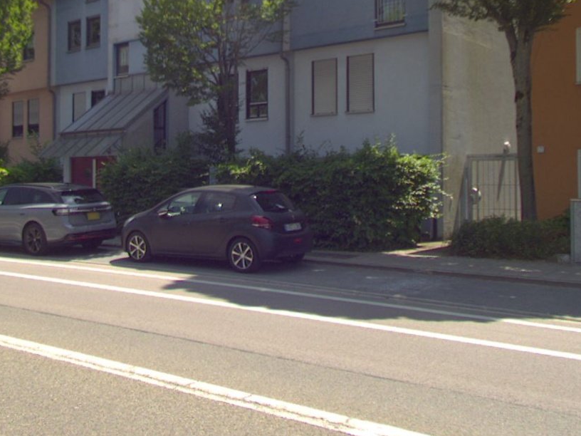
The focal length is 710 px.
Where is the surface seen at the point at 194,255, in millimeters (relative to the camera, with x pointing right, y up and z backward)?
(-1779, -666, -12979)

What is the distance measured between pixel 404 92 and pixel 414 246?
4.45 m

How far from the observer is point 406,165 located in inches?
598

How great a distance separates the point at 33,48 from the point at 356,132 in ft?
49.4

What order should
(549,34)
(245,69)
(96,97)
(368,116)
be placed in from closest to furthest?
1. (549,34)
2. (368,116)
3. (245,69)
4. (96,97)

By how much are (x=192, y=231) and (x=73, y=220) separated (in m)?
3.50

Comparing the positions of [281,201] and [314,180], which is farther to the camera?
[314,180]

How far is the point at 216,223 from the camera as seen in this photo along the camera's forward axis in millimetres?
12586

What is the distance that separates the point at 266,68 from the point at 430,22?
521cm

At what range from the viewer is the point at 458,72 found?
61.2 feet

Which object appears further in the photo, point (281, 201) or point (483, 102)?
point (483, 102)

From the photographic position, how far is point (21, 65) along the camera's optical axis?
27.7m

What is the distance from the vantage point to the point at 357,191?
14761 millimetres

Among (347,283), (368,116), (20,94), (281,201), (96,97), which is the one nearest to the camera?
(347,283)

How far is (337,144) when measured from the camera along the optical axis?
19723mm

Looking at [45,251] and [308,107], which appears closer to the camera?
[45,251]

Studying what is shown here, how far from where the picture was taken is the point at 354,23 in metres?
19.0

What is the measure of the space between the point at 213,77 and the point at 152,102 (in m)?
3.62

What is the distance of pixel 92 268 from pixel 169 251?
1554mm

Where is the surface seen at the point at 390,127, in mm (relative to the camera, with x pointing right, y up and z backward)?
(2552, 2307, -18840)

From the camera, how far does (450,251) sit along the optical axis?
15323 mm

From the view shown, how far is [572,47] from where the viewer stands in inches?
670

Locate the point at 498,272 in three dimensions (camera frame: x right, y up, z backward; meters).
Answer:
(3.27, -0.83, -12.10)
